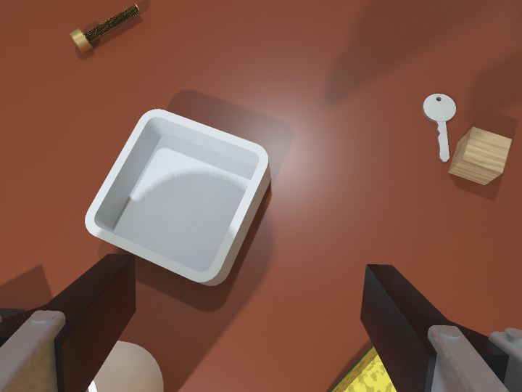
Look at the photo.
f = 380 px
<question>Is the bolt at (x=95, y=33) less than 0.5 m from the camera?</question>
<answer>yes</answer>
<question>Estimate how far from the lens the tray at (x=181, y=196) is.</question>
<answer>roughly 0.294 m</answer>
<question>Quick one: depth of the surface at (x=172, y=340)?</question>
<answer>roughly 0.265 m</answer>
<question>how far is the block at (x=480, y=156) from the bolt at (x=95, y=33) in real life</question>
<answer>roughly 0.328 m</answer>
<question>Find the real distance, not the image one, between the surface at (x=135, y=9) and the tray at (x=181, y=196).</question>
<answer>roughly 0.182 m</answer>
